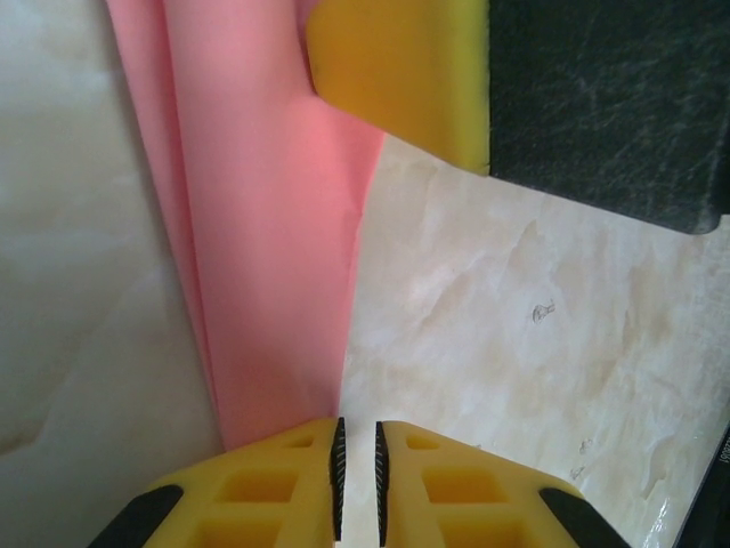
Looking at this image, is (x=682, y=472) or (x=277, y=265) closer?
(x=277, y=265)

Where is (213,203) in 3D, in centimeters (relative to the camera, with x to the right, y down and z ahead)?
(-2.4, -1.2, 7.5)

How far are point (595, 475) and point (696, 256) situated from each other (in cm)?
14.7

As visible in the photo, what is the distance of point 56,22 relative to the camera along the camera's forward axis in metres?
0.061

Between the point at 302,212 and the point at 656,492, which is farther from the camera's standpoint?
the point at 656,492

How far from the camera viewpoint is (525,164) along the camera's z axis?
6.3 cm

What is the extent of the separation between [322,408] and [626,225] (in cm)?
16.1

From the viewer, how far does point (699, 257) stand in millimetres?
257

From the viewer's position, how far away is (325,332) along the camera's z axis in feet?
0.305

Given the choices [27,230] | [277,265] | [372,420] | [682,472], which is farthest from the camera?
[682,472]

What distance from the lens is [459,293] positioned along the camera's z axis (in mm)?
121

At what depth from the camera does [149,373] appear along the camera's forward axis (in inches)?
2.87

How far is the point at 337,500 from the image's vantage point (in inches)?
3.40

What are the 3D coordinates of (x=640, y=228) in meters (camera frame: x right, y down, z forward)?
(0.125, -0.022, 0.197)

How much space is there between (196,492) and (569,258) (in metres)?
0.142

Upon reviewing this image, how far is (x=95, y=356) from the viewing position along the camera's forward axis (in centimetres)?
6.8

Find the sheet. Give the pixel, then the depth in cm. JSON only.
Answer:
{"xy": [267, 251], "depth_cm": 8.2}

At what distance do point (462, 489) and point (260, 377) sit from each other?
40 millimetres
